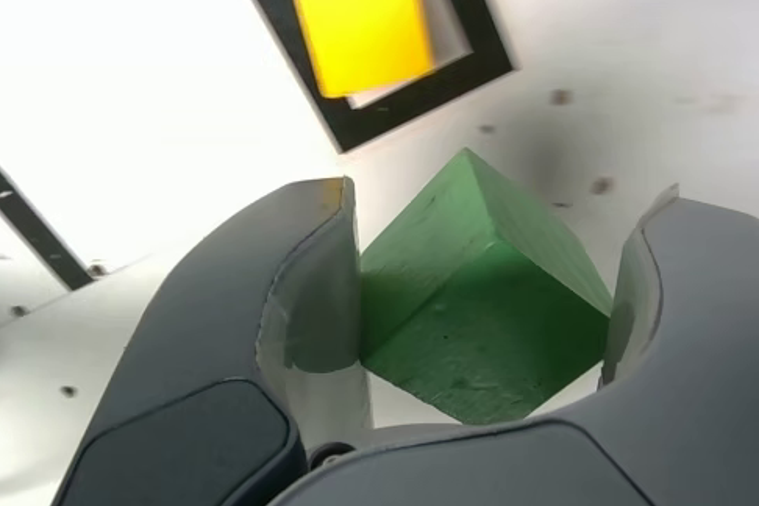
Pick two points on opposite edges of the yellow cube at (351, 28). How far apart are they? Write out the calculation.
Physical size ~ 4.9 cm
Endpoints: (306, 41), (422, 10)
Size in pixels = sqrt((422 - 306)**2 + (41 - 10)**2) = 120 px
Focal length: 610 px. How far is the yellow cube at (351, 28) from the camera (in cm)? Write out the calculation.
Distance = focal length * physical size / size in pixels = 610 * 4.9 / 120 = 24.9 cm
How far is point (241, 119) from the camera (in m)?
0.311
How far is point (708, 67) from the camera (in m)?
0.290
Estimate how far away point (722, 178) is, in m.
0.316
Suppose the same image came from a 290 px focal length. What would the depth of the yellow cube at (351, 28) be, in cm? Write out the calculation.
Distance = focal length * physical size / size in pixels = 290 * 4.9 / 120 = 11.8 cm
